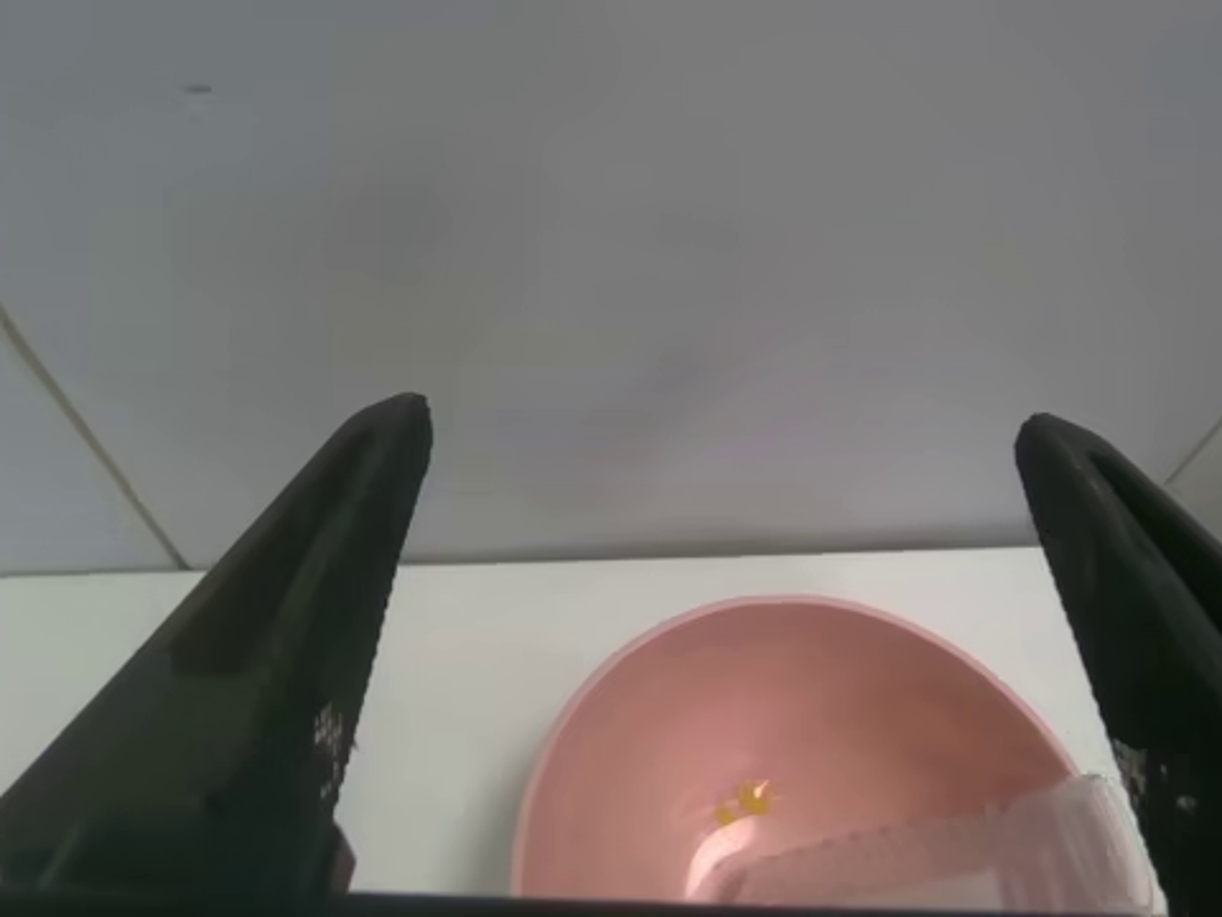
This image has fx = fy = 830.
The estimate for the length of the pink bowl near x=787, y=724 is 0.131m.
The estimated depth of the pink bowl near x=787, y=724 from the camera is 0.266m.
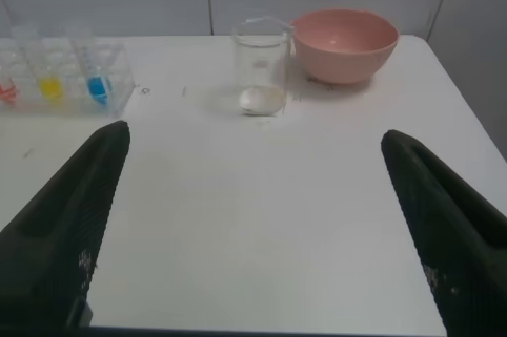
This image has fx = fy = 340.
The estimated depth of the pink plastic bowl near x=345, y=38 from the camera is 0.549m.
